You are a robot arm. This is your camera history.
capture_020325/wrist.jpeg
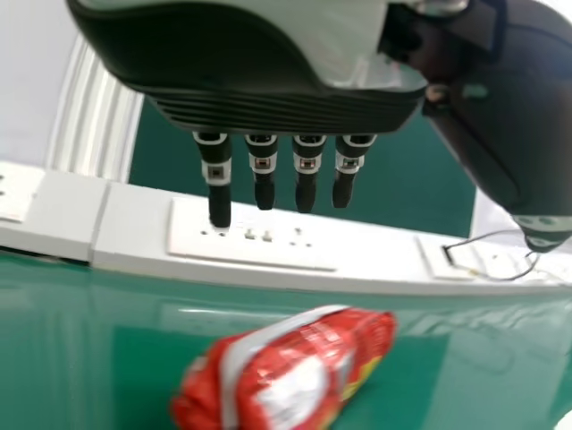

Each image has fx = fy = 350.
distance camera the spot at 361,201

Approx. 0.597m

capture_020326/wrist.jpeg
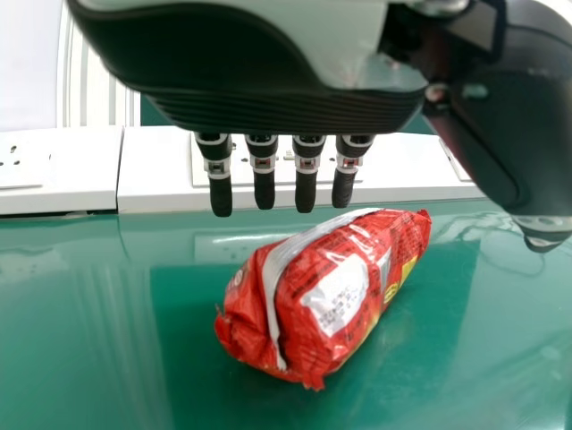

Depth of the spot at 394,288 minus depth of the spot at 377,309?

Approx. 0.036m

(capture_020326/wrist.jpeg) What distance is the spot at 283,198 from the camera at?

Approx. 0.390m

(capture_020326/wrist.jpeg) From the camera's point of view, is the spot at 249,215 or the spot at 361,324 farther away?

The spot at 249,215

